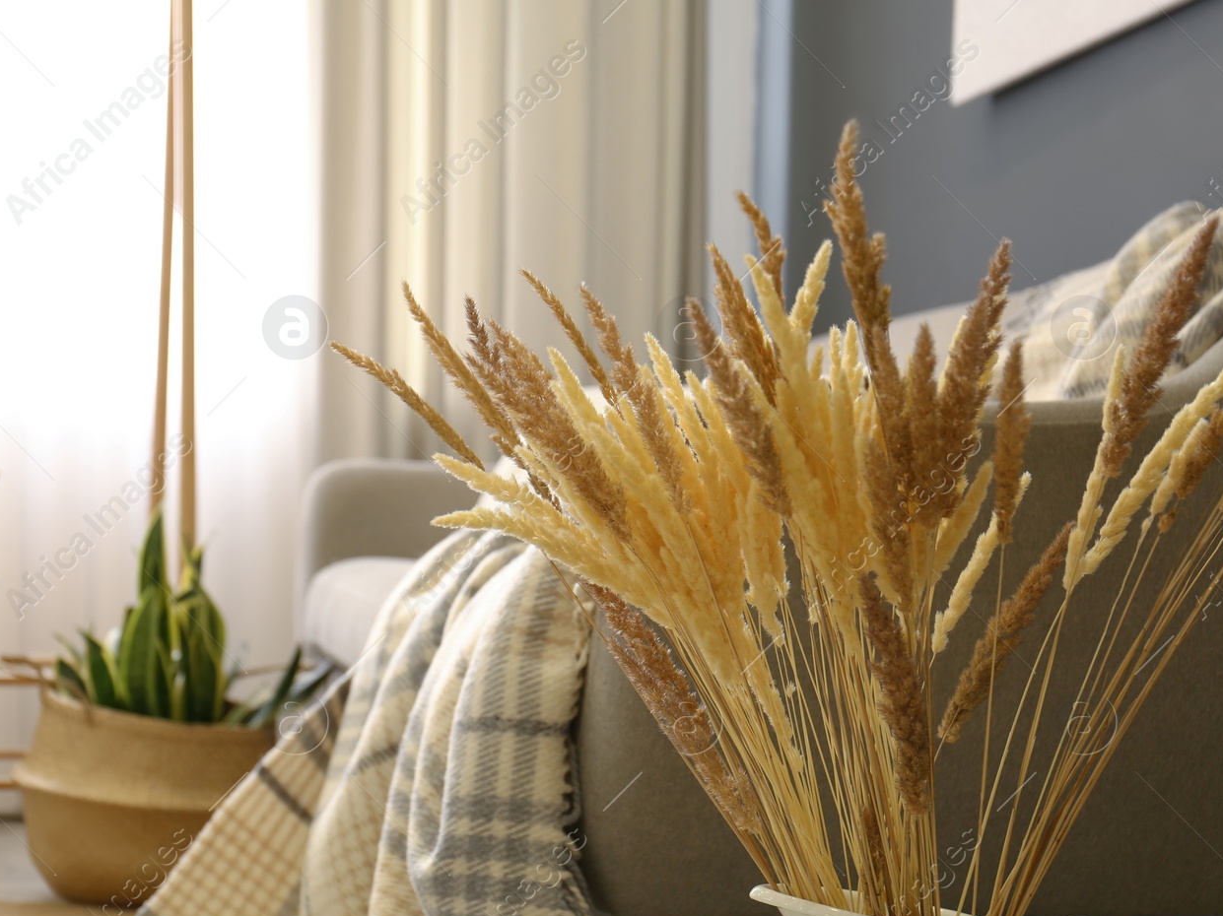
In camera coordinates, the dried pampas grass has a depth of 126 cm.
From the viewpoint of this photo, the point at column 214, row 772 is 254 cm away.
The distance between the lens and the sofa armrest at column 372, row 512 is 324 cm.
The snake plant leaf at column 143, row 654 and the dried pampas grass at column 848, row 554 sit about 153 cm from each other.
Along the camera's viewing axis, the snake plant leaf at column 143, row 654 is 262 cm out.
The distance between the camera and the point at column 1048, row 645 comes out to 175 cm.
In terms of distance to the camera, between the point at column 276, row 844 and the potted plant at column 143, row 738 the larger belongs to the potted plant at column 143, row 738.
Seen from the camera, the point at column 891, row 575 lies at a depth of 124 cm.
